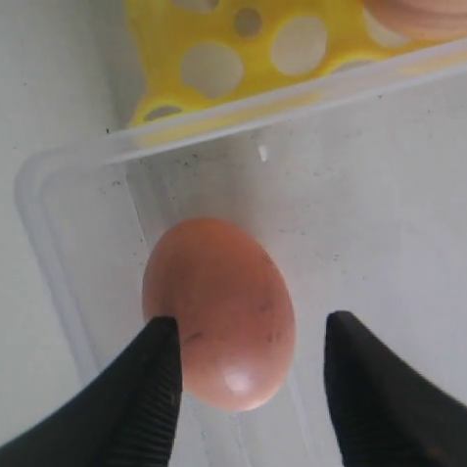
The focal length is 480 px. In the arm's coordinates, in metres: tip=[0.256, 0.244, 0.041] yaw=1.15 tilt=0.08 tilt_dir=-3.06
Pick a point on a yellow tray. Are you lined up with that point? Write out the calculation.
Yellow tray: pixel (345, 34)
Going straight down, the gripper lands at: (251, 347)
Offset right in the image ≈ 0.020 m
Offset up in the image ≈ 0.076 m
Image right, in the arm's axes = (cos(yaw), sin(yaw)) = (cos(1.15), sin(1.15)) = (0.408, 0.913)
Image up, in the arm's axes = (-sin(yaw), cos(yaw)) = (-0.913, 0.408)
Move = offset right × image right + offset up × image up = 0.020 × (0.408, 0.913) + 0.076 × (-0.913, 0.408) = (-0.061, 0.049) m
Goal = tip + move = (0.256, 0.244) + (-0.061, 0.049) = (0.195, 0.293) m
Length of the move = √((-0.061)² + 0.049²) = 0.078 m
Lined up (within 0.02 m)? 0.078 ≥ 0.02, so no
